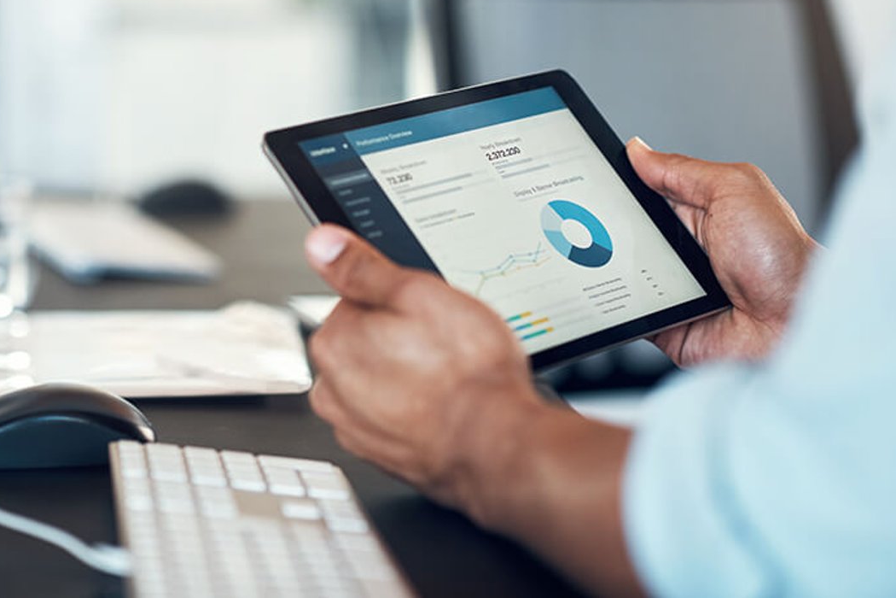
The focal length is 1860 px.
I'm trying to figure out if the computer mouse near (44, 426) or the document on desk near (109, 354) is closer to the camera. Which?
the computer mouse

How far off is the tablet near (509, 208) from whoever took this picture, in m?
0.979 m

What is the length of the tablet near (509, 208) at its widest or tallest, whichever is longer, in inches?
10.2 in

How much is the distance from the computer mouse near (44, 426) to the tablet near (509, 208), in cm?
26.5 cm

